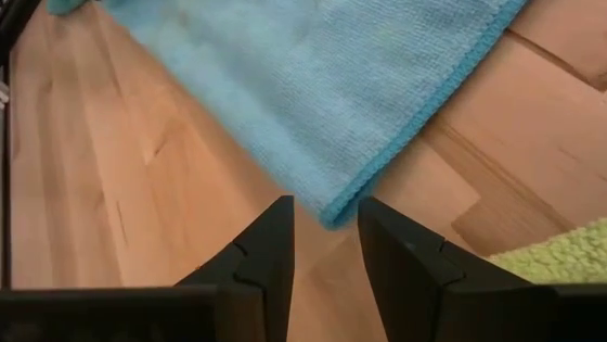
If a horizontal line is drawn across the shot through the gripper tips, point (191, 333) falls below it.
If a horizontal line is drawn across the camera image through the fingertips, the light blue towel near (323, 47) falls above it.
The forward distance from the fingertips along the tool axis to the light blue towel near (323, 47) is 3 in.
